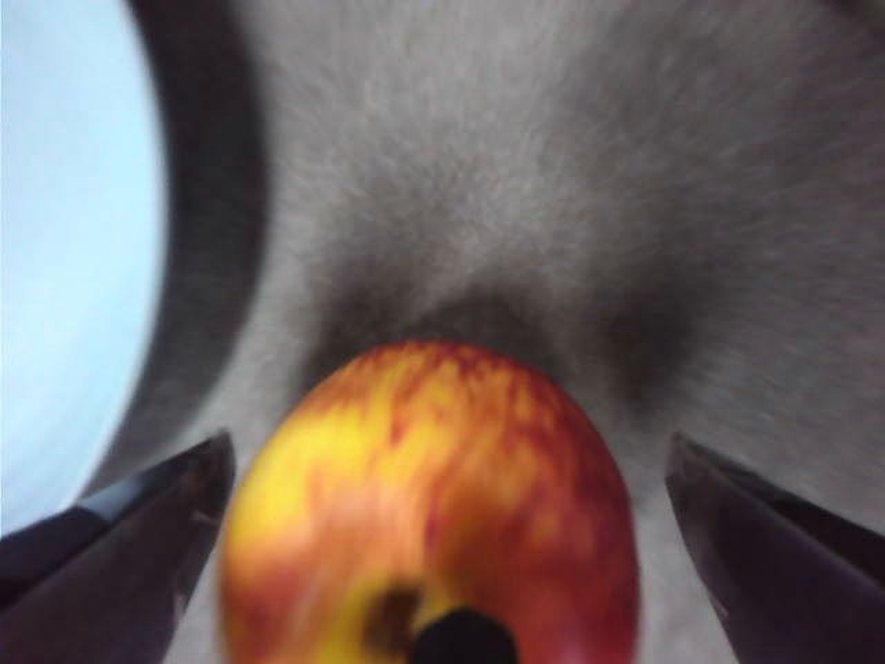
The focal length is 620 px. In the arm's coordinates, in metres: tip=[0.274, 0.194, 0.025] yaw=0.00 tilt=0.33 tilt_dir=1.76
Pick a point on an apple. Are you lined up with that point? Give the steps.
Apple: at (437, 483)
Going straight down, the gripper lands at: (452, 450)
Offset right in the picture: about 0.001 m
Offset up in the picture: about 0.007 m, after correcting for the viewing angle (in raw pixels, the point is below the landing spot)
Picture right, in the arm's axes = (cos(yaw), sin(yaw)) = (cos(0.00), sin(0.00)) = (1.000, 0.000)
Picture up, in the arm's axes = (-sin(yaw), cos(yaw)) = (0.000, 1.000)
Move = offset right * picture right + offset up * picture up = 0.001 * (1.000, 0.000) + 0.007 * (0.000, 1.000) = (0.001, 0.007) m
New position = tip + move = (0.274, 0.194) + (0.001, 0.007) = (0.275, 0.201) m
Length of the move = sqrt(0.001^2 + 0.007^2) = 0.007 m
Lined up (within 0.02 m)? 0.007 < 0.02, so yes
